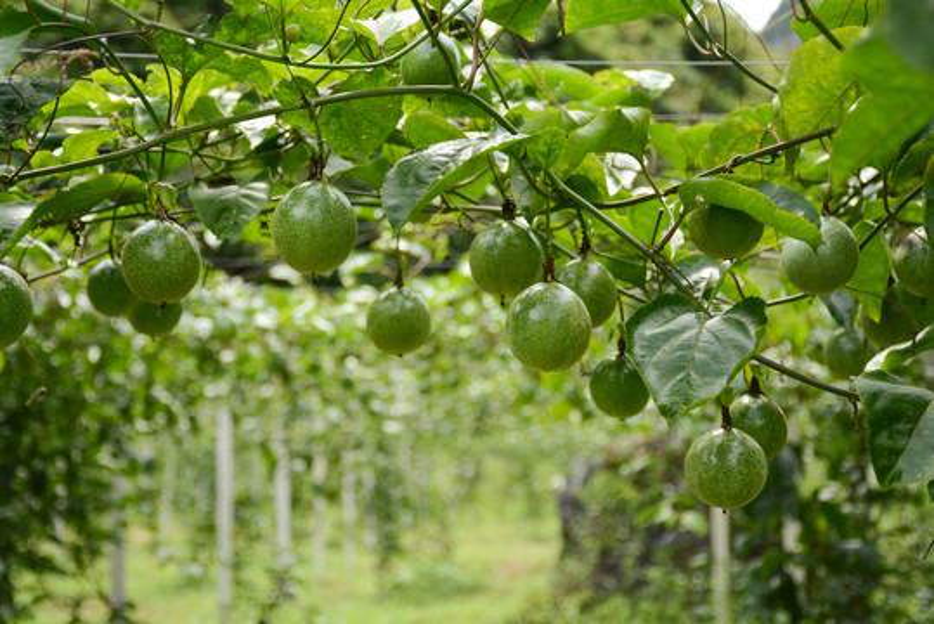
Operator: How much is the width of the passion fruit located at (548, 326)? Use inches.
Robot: 2.3 inches.
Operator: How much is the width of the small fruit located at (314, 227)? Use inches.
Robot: 2.3 inches.
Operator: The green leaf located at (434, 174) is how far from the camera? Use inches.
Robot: 34.4 inches.
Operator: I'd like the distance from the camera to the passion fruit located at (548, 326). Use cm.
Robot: 90.6 centimeters.
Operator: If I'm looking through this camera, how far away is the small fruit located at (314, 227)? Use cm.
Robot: 92.1 centimeters.
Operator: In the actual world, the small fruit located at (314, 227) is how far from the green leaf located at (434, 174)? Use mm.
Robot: 101 millimeters.
